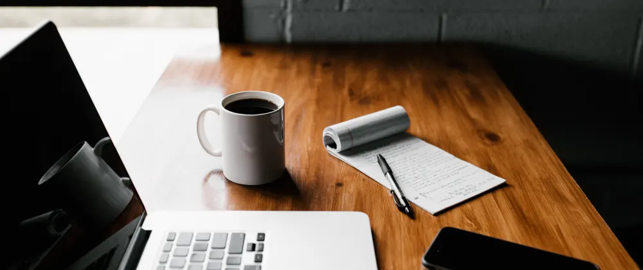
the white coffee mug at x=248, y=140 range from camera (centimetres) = 101.7
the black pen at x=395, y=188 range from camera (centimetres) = 103.7
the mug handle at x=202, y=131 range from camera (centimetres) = 107.6
